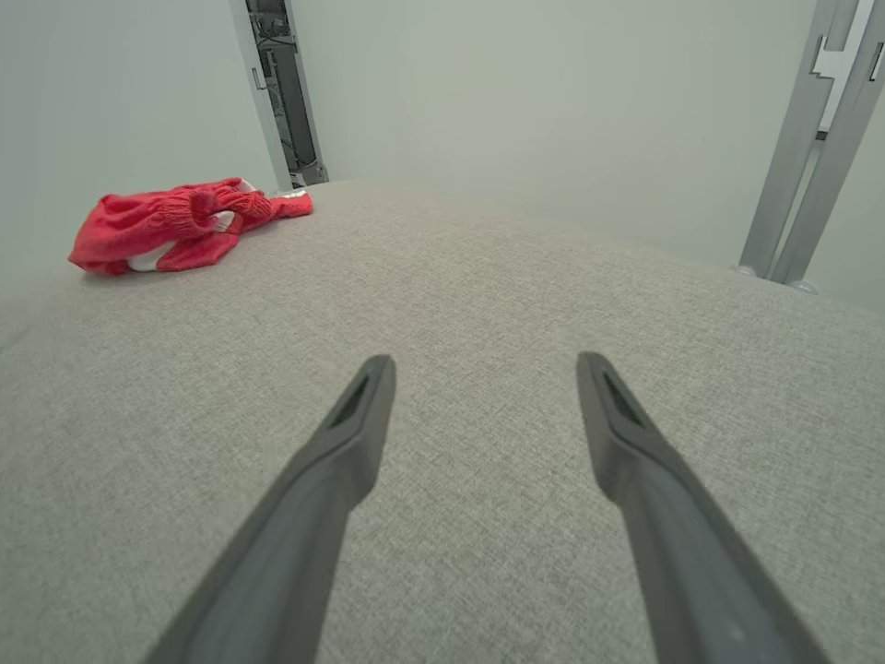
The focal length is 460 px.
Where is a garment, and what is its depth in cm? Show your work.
Location: (147, 231)
Edges: (183, 185), (195, 266)
Size in pixels = sqrt((195 - 183)^2 + (266 - 185)^2) = 82 px
True size ≈ 6.1 cm
Distance = focal length * true size / size in pixels = 460 * 6.1 / 82 = 34.2 cm
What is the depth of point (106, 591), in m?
0.157
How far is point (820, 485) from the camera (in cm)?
16.6
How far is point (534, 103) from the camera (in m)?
0.707
